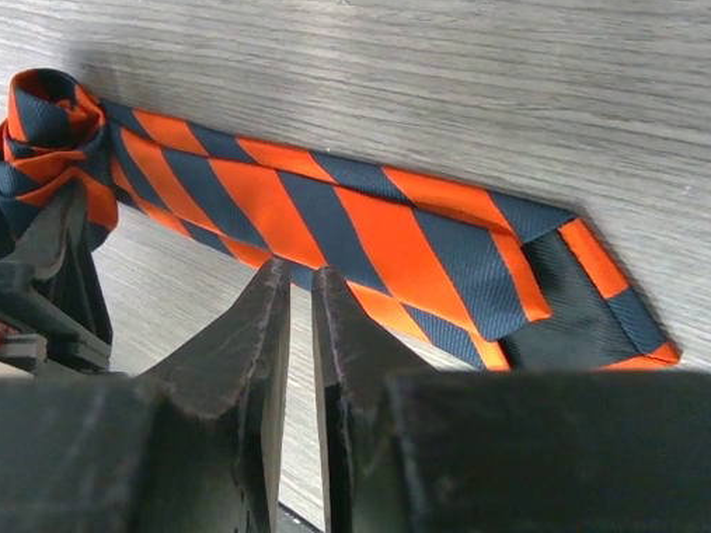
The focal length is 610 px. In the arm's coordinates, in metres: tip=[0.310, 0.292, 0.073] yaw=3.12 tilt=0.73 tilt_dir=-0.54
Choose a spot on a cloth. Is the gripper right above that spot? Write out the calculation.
Cloth: at (481, 272)
Spot straight below the gripper: (411, 190)
Gap right in the image ≈ 0.028 m
Gap up in the image ≈ -0.013 m
Image right, in the arm's axes = (cos(yaw), sin(yaw)) = (cos(3.12), sin(3.12)) = (-1.000, 0.022)
Image up, in the arm's axes = (-sin(yaw), cos(yaw)) = (-0.022, -1.000)
Move = gap right × image right + gap up × image up = 0.028 × (-1.000, 0.022) + (-0.013) × (-0.022, -1.000) = (-0.028, 0.014) m
New position = tip + move = (0.310, 0.292) + (-0.028, 0.014) = (0.282, 0.306) m
Distance to move = √((-0.028)² + 0.014²) = 0.031 m
Lined up (within 0.02 m)? 0.031 ≥ 0.02, so no
